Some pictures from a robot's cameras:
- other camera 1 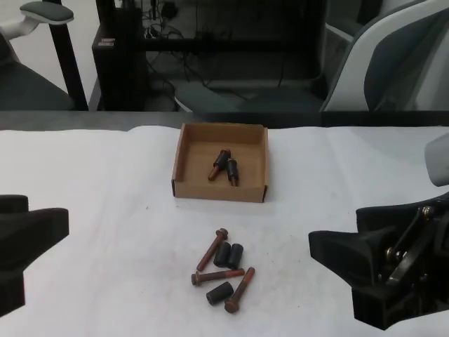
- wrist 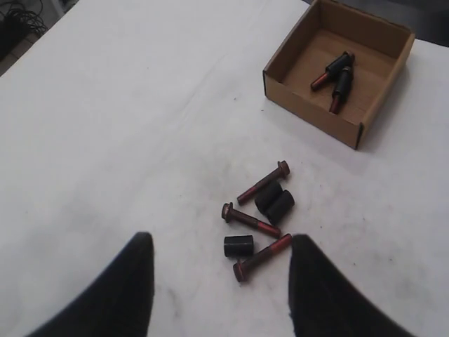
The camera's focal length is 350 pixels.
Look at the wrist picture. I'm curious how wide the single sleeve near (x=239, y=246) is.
2.1 cm.
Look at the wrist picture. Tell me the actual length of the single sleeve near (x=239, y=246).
3.1 cm.
